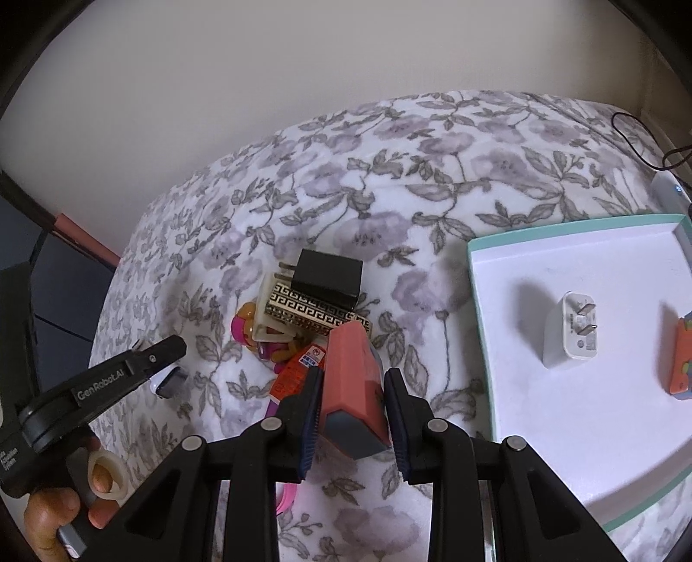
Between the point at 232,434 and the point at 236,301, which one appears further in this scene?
the point at 236,301

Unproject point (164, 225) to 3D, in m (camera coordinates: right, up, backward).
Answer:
(-0.425, 0.183, -0.478)

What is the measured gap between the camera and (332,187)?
0.926ft

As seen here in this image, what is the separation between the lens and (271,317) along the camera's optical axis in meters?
0.189

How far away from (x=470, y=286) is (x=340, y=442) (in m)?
0.150

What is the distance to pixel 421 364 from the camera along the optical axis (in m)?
0.184

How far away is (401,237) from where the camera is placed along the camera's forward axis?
0.751ft

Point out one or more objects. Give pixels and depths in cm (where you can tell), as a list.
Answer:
- white-lined tray (639, 228)
- coral block (353, 376): 10.1 cm
- white plug adapter (570, 330): 11.3 cm

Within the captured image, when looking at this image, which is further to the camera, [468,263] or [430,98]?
[430,98]

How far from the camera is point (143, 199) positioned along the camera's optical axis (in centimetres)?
64.7

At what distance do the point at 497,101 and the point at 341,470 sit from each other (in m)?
0.479

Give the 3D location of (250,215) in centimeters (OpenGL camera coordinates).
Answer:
(-13.6, 12.1, -32.9)

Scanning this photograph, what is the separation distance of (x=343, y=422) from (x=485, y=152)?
293mm

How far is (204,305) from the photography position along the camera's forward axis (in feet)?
0.981

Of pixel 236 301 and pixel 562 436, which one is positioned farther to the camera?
pixel 236 301

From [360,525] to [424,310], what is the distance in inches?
6.94

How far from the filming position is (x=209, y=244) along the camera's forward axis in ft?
1.147

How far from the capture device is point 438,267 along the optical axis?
206 mm
